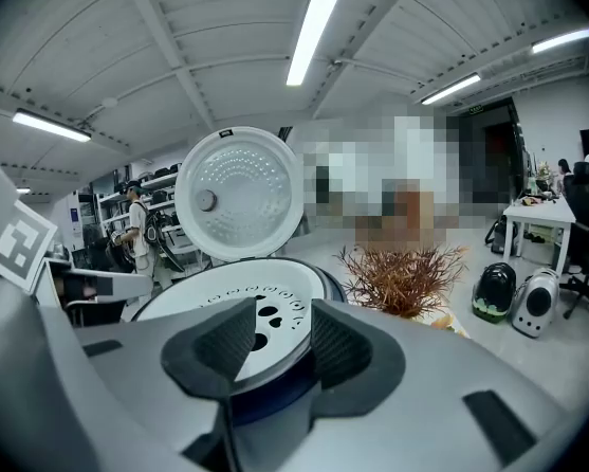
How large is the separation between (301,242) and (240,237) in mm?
3115

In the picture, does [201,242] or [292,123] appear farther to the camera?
[292,123]

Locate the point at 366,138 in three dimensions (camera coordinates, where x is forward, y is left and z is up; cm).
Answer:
(302.2, -163.1, 213.1)

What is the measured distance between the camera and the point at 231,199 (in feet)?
0.966

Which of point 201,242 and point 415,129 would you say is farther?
point 415,129

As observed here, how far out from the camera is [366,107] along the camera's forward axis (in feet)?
8.899

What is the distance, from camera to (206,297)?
0.617 ft

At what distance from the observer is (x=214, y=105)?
6.319 ft

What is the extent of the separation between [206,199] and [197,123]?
3.278m

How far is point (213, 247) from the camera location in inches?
11.61

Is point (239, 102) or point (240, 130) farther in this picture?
point (239, 102)

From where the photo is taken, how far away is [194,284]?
0.622 feet

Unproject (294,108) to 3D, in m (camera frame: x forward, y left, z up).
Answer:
(2.587, -0.036, 2.497)

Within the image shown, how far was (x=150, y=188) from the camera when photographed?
7.204 feet

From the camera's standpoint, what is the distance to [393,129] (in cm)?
237.6

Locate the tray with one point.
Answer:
[289, 305]

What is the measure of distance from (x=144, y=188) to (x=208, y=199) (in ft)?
10.541

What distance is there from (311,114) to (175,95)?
2500 mm
